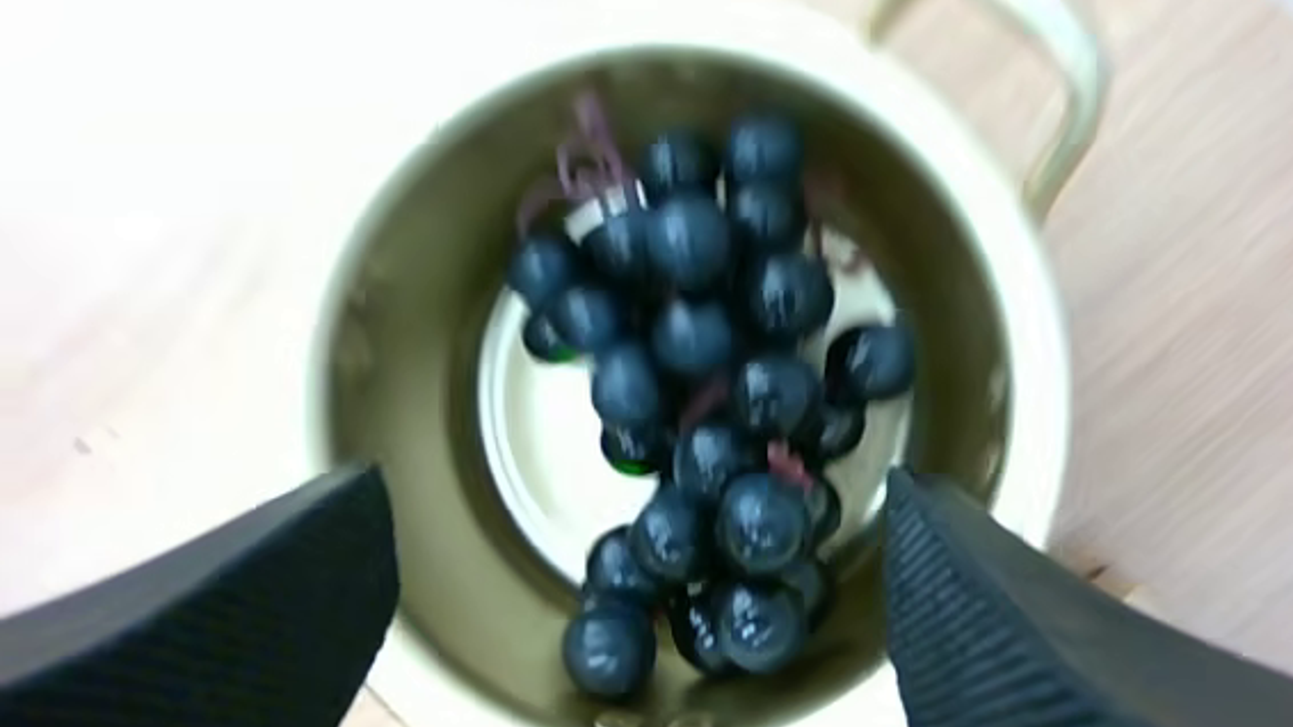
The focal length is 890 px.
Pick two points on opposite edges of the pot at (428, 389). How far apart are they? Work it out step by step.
True span ≈ 15.5 cm
Edge pixels: (311, 366), (1067, 366)
Apparent span = 1067 − 311 = 756 px
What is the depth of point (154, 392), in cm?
26.6
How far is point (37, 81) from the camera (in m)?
0.288
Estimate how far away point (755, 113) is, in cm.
19.6
